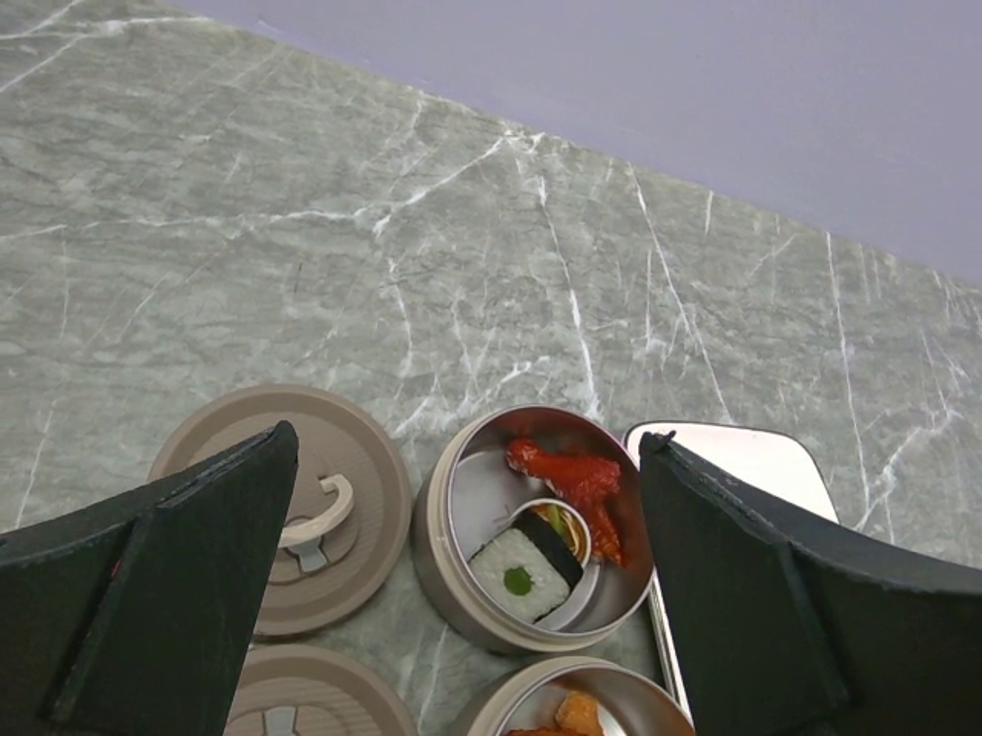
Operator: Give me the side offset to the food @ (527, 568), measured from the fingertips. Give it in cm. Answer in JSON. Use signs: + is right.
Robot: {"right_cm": 2.3}
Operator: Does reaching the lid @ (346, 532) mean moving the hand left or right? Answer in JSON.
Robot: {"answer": "left"}
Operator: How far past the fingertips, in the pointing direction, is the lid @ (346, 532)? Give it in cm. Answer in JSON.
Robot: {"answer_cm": 3.5}
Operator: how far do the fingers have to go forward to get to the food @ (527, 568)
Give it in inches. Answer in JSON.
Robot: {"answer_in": 0.9}
